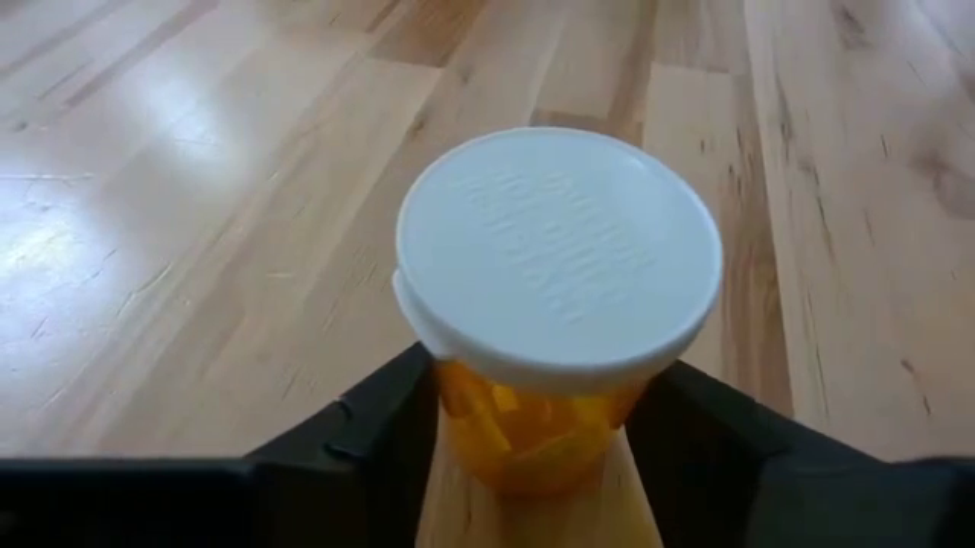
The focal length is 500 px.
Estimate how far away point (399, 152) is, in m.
0.177
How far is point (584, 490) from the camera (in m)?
0.107
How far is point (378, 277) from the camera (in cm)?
14.3
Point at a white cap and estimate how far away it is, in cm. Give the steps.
Location: (556, 279)
Opposite edges: (397, 240), (719, 280)
Apparent size = √((719 - 397)² + (280 - 240)²) = 324 px
Physical size ≈ 4.3 cm
Distance from the camera = focal length · physical size / apparent size = 500 · 4.3 / 324 = 6.6 cm
